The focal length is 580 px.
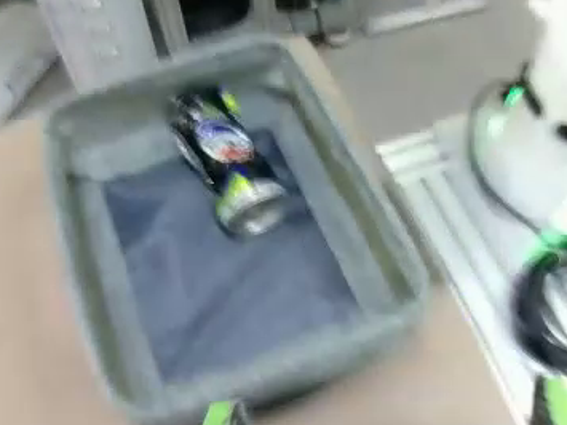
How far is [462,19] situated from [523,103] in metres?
1.497

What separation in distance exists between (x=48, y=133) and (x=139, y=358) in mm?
196

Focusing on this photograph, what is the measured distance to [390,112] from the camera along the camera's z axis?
1.665 m

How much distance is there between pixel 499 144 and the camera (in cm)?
61.9

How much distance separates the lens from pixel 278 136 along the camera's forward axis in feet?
1.701

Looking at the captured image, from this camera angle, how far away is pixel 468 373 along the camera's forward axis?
0.414 meters

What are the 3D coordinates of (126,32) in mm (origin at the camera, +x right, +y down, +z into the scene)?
(-454, -530, 1602)

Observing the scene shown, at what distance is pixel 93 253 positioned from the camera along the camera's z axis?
0.464m

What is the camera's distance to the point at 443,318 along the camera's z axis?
1.433ft

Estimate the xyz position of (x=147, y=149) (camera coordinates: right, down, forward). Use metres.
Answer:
(-0.122, -0.058, 0.513)

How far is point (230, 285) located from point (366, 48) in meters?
1.506

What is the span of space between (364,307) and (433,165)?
30.4cm

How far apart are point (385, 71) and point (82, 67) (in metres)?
0.917

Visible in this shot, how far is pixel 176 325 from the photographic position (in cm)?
43.9

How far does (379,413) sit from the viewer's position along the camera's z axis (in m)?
0.401

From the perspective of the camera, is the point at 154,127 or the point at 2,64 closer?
the point at 154,127

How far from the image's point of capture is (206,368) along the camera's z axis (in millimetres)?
420

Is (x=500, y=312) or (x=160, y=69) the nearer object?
(x=160, y=69)

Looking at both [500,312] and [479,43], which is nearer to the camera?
[500,312]

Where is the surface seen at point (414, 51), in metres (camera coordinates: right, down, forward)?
(0.422, -0.524, 1.802)

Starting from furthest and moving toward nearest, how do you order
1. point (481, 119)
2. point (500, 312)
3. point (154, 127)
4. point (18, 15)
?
point (18, 15)
point (481, 119)
point (500, 312)
point (154, 127)

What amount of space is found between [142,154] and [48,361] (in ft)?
0.657

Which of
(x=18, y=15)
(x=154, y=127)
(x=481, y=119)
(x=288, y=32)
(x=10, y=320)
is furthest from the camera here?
(x=18, y=15)
